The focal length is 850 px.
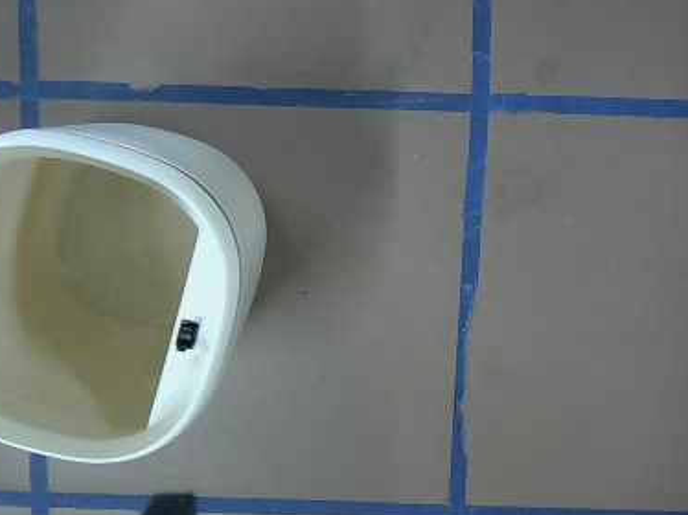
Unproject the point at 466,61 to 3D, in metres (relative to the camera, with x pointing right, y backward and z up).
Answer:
(0.065, -0.444, 0.104)

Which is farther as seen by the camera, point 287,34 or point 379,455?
point 379,455

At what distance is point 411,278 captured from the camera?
47.3cm

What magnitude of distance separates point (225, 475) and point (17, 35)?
270mm

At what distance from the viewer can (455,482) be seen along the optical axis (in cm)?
49.9

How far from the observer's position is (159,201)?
46.6cm

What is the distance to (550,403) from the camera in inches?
19.09

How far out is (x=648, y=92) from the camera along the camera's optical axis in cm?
44.2

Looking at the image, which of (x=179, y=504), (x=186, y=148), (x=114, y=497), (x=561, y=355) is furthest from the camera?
(x=114, y=497)

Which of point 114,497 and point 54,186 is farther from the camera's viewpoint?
point 114,497

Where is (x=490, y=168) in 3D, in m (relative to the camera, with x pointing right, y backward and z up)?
(0.079, -0.456, 0.048)

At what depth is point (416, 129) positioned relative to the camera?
45.4 centimetres

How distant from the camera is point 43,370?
0.421 m

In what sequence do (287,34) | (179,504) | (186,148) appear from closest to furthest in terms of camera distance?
1. (179,504)
2. (186,148)
3. (287,34)

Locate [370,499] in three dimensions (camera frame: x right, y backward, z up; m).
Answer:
(0.016, -0.504, -0.140)

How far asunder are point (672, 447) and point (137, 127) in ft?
1.132

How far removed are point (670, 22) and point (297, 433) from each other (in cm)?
30.6

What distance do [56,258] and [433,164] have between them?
0.212 metres

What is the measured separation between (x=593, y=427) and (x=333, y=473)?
5.95 inches

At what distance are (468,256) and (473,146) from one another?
0.061m

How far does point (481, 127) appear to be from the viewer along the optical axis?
0.452m

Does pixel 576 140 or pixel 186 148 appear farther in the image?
pixel 576 140

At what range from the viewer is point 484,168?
457 mm
